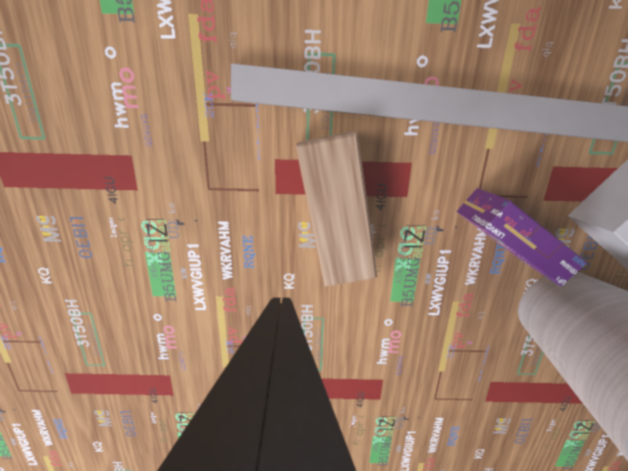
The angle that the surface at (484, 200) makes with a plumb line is 0 deg.
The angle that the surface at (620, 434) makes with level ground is 83 deg.
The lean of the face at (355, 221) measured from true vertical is 90 deg.
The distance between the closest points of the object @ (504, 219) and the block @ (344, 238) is 6 centimeters.
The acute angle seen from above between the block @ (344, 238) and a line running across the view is 79 deg.
